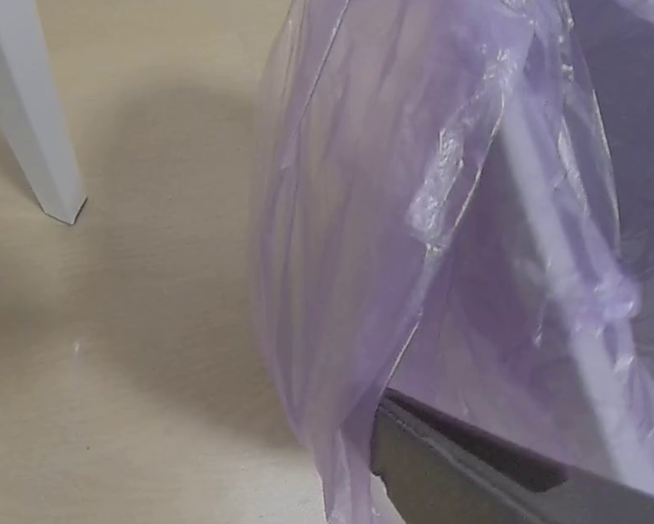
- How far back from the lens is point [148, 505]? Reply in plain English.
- Depth: 24.6cm.
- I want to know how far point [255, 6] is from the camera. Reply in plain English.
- About 39.8cm.
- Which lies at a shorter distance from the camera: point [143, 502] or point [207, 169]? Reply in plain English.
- Point [143, 502] is nearer.
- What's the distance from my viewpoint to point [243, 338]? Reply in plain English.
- Point [243, 338] sits about 30.0cm away.
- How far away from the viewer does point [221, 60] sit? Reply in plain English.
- Somewhere near 36.1cm.
